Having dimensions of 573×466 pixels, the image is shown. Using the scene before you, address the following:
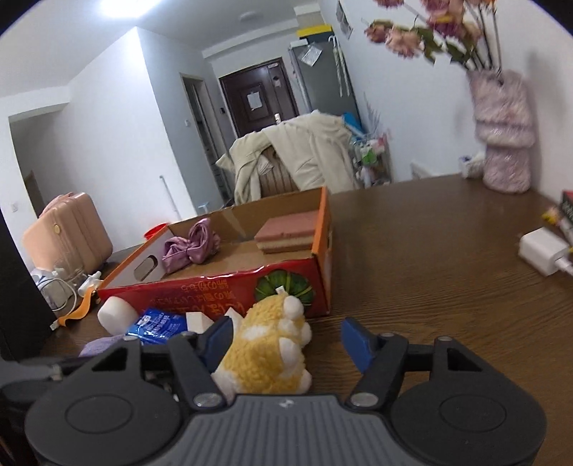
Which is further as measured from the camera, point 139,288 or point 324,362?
point 139,288

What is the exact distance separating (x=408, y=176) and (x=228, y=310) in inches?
57.40

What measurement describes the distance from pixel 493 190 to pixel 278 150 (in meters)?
0.83

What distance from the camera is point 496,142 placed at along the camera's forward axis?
1.091 feet

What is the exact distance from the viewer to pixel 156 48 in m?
2.09

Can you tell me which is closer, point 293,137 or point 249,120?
point 293,137

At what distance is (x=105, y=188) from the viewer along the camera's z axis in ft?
8.78

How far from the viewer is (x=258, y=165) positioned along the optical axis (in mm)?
1059

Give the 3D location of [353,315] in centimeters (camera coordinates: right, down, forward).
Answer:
(6.3, 5.4, 25.0)

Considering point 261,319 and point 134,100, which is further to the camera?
point 134,100

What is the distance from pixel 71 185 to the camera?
2668mm

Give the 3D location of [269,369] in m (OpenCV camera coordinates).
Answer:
(-0.012, 0.071, 0.161)

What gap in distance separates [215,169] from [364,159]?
8.058 feet

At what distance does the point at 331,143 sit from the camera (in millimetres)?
953

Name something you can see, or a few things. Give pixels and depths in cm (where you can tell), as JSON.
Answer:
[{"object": "charger", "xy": [541, 251]}, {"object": "yellow plush", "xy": [267, 351], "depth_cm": 16.7}]

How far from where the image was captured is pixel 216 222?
0.47 meters

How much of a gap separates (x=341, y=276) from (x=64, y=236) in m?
0.69

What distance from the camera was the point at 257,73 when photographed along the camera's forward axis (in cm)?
367.7
